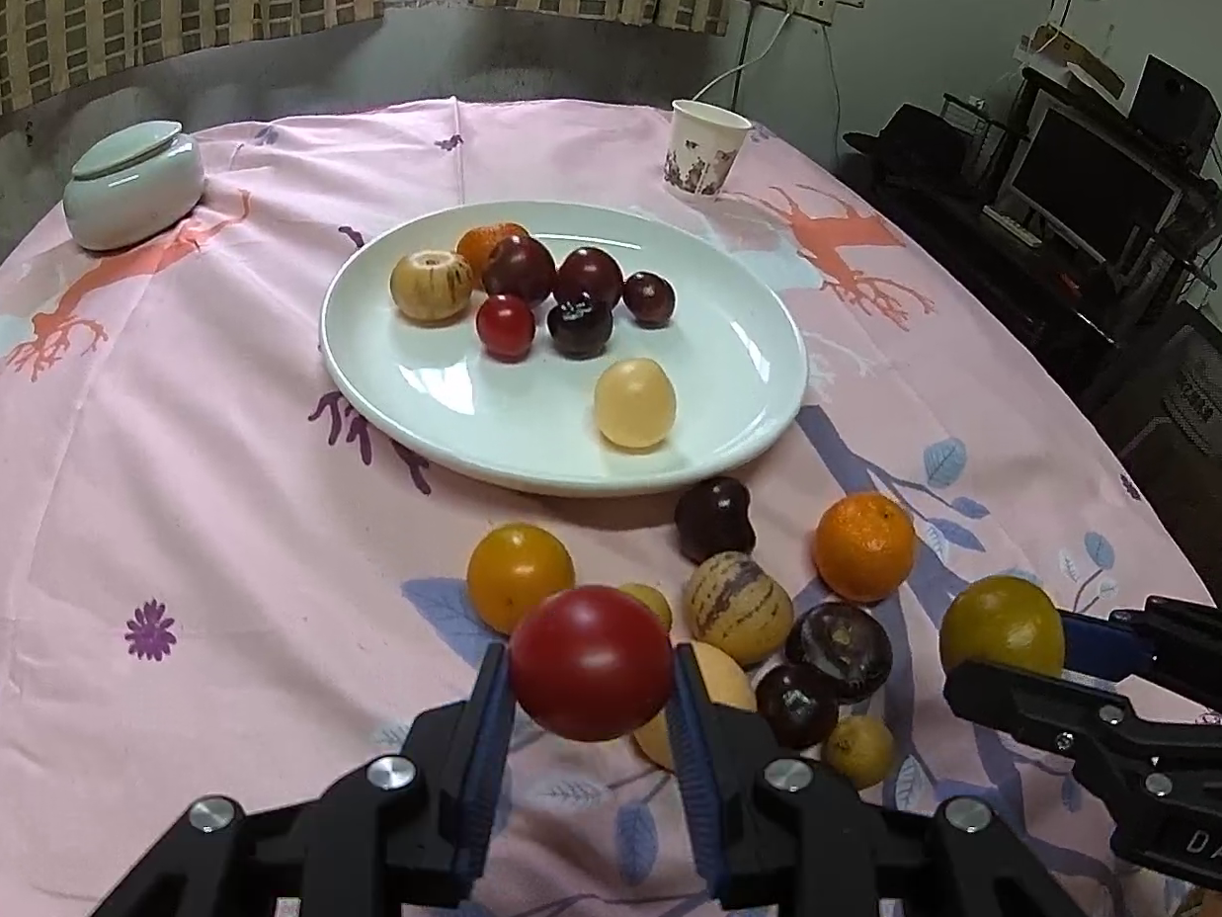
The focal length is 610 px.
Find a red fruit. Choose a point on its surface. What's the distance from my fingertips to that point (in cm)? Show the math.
Where the fingertips would meet: at (585, 662), depth: about 13.1 cm
Red fruit: at (590, 663), depth: about 10.3 cm
Forward = object depth - fingertip depth = 10.3 - 13.1 = -2.8 cm
Right of the fingertips: about 0.1 cm
Down from the fingertips: about -0.7 cm
Distance = sqrt(forward^2 + right^2 + down^2) = sqrt((-2.8)^2 + 0.1^2 + (-0.7)^2) = 2.9 cm
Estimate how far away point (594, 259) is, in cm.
31.6
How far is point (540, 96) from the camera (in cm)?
100.2
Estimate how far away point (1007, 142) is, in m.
1.074
